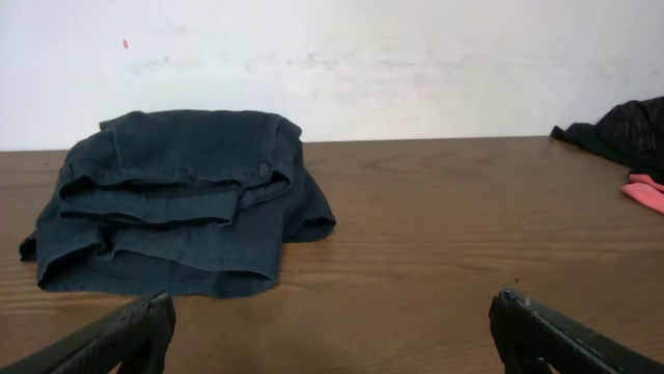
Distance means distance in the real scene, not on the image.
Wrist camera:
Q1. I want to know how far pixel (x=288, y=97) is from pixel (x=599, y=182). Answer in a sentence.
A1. That's roughly 524 millimetres.

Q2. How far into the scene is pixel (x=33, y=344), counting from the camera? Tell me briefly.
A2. Estimated at 262 millimetres.

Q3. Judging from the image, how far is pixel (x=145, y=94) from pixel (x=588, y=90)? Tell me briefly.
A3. Approximately 819 millimetres.

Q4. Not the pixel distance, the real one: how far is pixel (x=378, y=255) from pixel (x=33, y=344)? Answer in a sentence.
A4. I'd say 308 millimetres.

